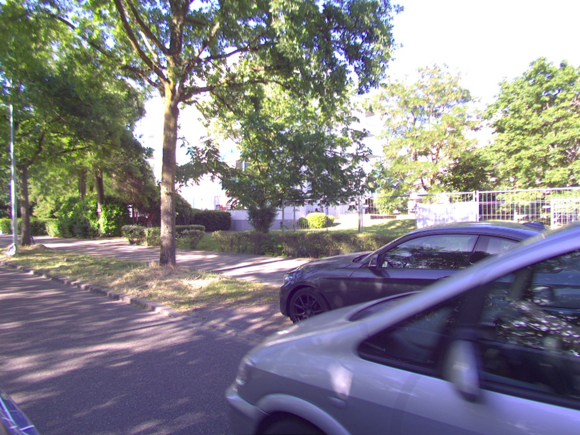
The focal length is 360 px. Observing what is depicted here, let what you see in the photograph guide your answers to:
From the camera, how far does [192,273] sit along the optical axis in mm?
8871

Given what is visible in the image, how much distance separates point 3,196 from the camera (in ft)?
200

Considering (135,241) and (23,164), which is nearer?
(23,164)

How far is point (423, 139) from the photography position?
2587 centimetres

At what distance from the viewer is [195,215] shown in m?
28.9

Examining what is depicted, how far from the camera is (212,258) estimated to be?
13336 mm

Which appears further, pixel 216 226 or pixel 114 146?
pixel 216 226

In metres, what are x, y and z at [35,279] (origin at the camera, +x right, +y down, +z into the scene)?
(-7.08, 1.68, 9.96)

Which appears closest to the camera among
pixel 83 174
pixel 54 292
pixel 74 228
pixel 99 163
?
pixel 54 292

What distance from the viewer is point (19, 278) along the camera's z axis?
10137mm

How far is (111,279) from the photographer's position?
8.82m

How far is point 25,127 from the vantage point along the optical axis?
54.1 ft

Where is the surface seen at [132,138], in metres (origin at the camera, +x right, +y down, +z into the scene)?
(-9.13, -4.43, 20.75)

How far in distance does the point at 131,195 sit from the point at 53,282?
1619 cm

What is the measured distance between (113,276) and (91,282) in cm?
76

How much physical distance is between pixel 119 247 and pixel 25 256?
481 centimetres

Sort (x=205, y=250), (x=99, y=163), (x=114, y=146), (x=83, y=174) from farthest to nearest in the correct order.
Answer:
(x=83, y=174) → (x=99, y=163) → (x=114, y=146) → (x=205, y=250)

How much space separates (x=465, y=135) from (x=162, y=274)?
2178 cm

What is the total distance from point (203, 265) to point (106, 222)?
15624 millimetres

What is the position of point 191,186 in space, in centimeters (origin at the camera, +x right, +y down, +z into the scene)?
(-558, -173, 2036)

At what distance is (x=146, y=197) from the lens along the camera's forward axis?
81.0 ft

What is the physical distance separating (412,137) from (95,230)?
2488 cm

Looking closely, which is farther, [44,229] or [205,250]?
[44,229]
